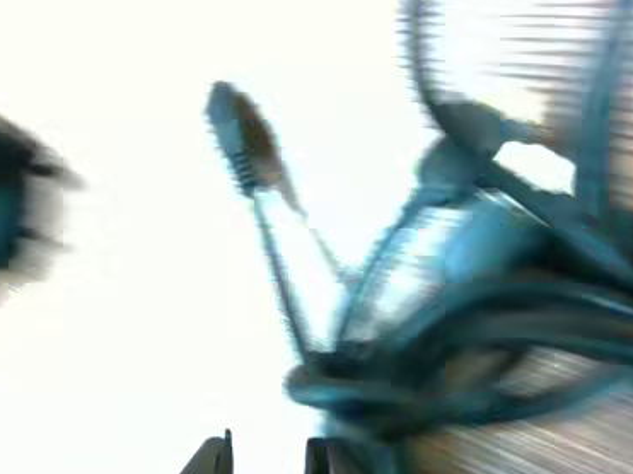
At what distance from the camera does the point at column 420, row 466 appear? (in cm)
About 13.5 cm.
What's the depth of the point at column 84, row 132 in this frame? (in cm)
About 21.6 cm.
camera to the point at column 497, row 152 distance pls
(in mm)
About 127 mm.
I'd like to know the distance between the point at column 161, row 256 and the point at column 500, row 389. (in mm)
About 119 mm.
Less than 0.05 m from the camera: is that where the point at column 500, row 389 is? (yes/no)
No.
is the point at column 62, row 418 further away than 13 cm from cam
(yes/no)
Yes.
